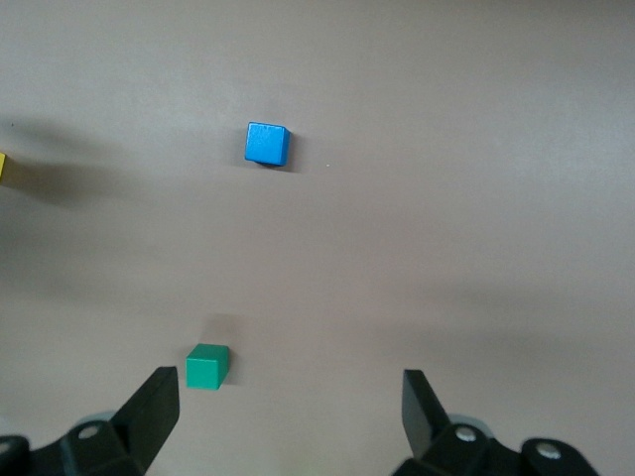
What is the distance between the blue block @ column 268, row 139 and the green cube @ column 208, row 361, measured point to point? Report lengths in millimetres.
Roughly 330 millimetres in a straight line.
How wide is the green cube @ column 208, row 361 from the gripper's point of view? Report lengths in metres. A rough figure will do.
About 0.07 metres across.
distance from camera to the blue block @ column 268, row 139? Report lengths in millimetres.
That's 503 millimetres.
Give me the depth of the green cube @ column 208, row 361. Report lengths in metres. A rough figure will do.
I'd estimate 0.56 metres.
